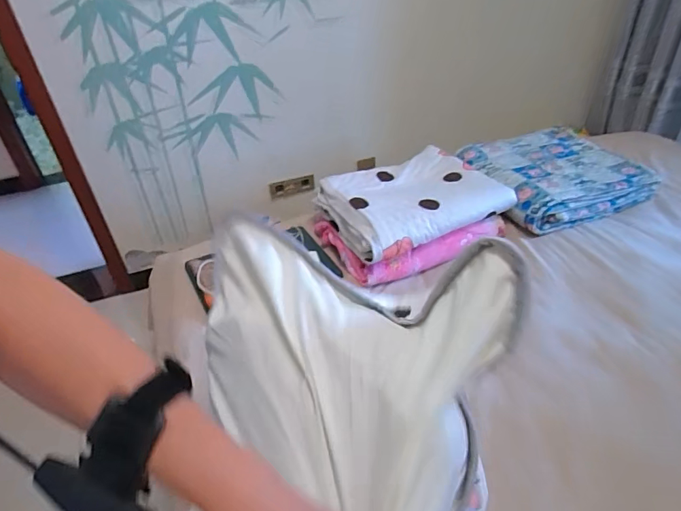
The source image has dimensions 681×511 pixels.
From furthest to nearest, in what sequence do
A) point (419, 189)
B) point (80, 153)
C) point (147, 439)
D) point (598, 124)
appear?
point (598, 124) → point (80, 153) → point (419, 189) → point (147, 439)

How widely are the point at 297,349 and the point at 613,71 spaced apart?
7.265ft

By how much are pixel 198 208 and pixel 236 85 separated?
0.509 m

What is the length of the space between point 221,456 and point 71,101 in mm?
1690

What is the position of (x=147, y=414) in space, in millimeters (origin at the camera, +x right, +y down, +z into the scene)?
(-109, 90, 260)

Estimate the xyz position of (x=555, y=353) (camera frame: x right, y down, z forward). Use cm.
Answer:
(43.0, 19.5, 91.7)

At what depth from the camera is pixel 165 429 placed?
26.1cm

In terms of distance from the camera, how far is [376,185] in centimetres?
124.0

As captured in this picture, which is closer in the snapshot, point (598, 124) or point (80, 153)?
point (80, 153)

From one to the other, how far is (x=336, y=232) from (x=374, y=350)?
792mm

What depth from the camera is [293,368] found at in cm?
42.8

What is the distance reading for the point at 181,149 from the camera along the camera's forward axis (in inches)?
68.60

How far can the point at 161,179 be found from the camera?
179.3 centimetres

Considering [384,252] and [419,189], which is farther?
[419,189]

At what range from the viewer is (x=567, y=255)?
1.144 m

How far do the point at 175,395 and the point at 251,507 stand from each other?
3.12 inches

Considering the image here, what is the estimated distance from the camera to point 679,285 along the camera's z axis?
102.9 cm

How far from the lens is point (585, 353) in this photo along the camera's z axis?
0.917 meters

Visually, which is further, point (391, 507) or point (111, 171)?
point (111, 171)

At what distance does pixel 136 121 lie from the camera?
164.8 centimetres

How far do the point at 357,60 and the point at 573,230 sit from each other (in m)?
1.097

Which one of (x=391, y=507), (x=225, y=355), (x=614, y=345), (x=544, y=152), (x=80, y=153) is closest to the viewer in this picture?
(x=391, y=507)

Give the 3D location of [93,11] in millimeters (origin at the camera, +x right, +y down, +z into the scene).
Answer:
(-766, -758, 1424)
